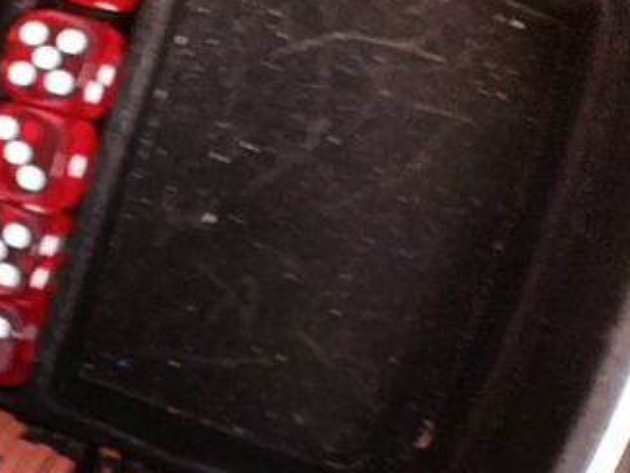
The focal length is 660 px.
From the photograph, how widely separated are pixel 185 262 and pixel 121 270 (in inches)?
0.47

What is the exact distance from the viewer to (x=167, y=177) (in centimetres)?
11.4

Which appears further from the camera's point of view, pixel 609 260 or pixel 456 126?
pixel 456 126

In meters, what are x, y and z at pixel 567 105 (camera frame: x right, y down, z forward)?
(0.043, -0.023, 0.107)

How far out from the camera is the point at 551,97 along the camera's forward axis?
0.114 meters

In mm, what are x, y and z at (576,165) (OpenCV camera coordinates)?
(42, -12, 102)

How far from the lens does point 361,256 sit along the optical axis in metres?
0.116

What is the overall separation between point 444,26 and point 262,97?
0.035 metres

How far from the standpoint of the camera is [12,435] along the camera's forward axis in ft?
0.315

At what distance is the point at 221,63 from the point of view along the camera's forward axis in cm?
11.3

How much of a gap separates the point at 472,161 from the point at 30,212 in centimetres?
7.6

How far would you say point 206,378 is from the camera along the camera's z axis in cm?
11.7

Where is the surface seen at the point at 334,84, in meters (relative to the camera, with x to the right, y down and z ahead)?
(0.004, -0.026, 0.114)

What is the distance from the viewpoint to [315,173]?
0.377 ft

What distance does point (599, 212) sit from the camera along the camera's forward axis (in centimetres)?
9.7

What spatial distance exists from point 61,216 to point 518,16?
8.8 centimetres

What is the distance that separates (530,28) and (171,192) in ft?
0.235

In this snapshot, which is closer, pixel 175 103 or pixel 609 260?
pixel 609 260

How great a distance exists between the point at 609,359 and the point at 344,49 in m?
0.067

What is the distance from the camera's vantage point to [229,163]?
0.376 feet

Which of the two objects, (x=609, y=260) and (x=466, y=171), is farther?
(x=466, y=171)
